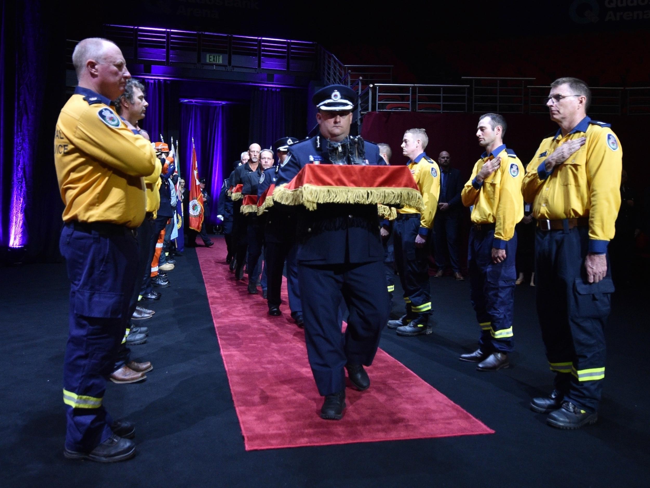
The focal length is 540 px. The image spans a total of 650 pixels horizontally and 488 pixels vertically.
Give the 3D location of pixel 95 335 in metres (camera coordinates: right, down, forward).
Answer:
(-0.90, 0.36, 2.12)

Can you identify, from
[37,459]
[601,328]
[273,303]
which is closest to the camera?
[37,459]

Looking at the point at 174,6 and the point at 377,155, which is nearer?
the point at 377,155

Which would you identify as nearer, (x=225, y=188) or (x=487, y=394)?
(x=487, y=394)

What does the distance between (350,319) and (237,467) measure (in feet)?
3.22

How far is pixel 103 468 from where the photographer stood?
2132 millimetres

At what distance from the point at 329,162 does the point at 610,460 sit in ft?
6.05

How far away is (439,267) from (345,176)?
5.89 m

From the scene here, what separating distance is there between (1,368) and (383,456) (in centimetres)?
256

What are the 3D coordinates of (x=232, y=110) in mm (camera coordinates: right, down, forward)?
(-2715, -3939, 15910)

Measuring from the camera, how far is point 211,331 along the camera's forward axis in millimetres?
4473

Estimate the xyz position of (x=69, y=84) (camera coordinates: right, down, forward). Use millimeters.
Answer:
(-5740, -3597, 12212)

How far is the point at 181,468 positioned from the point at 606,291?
81.9 inches

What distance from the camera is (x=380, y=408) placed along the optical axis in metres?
2.80

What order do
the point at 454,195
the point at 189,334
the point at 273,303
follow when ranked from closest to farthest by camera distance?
the point at 189,334 < the point at 273,303 < the point at 454,195

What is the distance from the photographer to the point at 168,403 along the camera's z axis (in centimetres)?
287

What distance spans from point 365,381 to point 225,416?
83cm

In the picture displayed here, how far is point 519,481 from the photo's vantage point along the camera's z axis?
2055 mm

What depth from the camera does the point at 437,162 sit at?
839cm

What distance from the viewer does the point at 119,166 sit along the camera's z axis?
2055 millimetres

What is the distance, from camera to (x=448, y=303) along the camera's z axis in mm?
6019

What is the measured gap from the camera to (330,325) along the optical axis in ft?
8.75

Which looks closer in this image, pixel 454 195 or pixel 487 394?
pixel 487 394
